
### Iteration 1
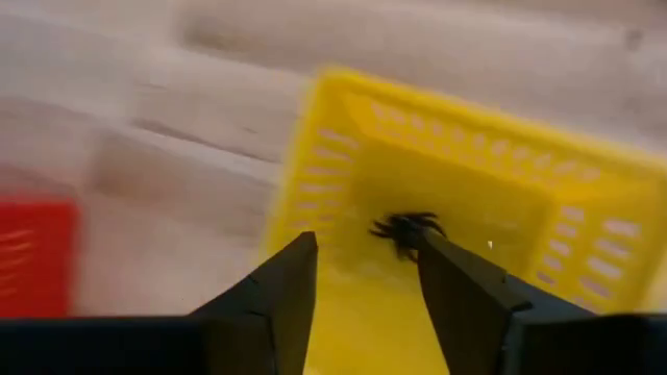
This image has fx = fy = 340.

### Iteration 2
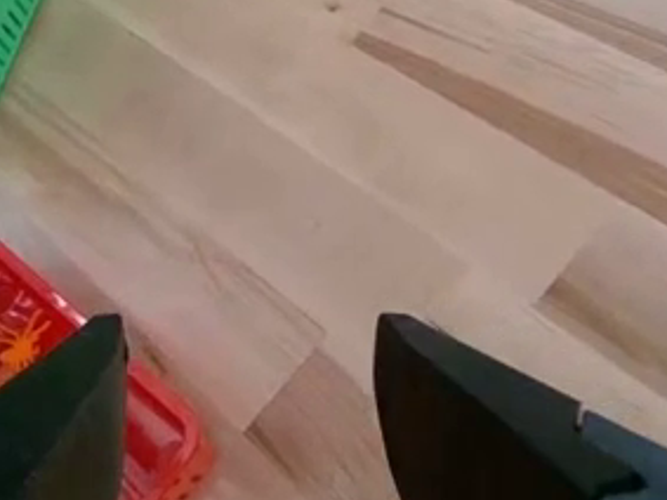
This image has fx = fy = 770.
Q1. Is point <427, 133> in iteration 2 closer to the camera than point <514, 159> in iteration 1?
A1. no

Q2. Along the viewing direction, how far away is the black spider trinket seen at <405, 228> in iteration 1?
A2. 15.7 centimetres

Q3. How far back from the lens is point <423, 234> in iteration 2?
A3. 26.5 centimetres

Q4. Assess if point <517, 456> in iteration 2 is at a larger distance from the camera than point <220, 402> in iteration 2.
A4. no

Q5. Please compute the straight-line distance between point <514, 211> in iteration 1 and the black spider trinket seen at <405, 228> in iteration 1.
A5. 4.8 centimetres

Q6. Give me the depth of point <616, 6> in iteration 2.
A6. 27.7 centimetres

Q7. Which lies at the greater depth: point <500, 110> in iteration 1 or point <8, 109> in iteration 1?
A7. point <8, 109> in iteration 1

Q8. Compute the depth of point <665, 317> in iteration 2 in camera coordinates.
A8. 24.1 centimetres

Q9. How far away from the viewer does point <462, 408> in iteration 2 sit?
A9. 8.2 centimetres

